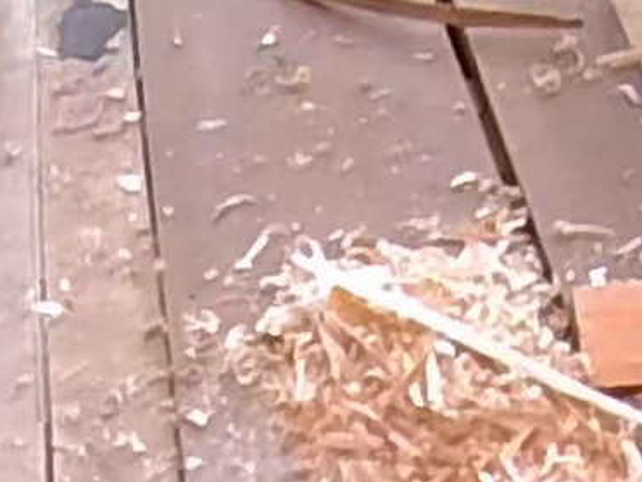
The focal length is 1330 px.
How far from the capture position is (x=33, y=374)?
2.232ft

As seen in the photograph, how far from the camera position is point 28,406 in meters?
0.664

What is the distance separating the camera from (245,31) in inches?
32.51

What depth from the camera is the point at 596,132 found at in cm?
75.7

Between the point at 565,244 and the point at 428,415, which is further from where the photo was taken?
the point at 565,244

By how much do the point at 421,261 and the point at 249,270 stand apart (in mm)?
91

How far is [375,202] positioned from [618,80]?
16.6 cm

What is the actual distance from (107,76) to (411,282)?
10.55 inches

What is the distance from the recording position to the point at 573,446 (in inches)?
23.64

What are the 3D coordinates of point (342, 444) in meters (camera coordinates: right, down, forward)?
(0.010, 0.095, 0.618)

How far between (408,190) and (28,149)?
0.228 metres

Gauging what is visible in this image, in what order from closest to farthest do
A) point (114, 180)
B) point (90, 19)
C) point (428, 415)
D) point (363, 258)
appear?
point (428, 415)
point (363, 258)
point (114, 180)
point (90, 19)

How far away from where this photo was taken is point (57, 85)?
824 mm

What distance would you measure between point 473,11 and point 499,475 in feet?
1.124

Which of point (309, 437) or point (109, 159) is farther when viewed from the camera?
point (109, 159)

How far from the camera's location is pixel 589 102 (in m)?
0.774

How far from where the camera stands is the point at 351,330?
25.45 inches

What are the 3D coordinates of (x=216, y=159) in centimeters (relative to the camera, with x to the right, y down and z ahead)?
(-6.0, -4.6, 76.2)

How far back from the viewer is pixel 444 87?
79.5 centimetres

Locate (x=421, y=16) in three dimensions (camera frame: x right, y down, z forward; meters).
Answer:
(0.063, -0.140, 0.838)

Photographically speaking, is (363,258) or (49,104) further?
(49,104)

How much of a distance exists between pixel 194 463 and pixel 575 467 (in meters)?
0.177

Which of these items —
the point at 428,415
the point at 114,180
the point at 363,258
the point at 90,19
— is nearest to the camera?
the point at 428,415
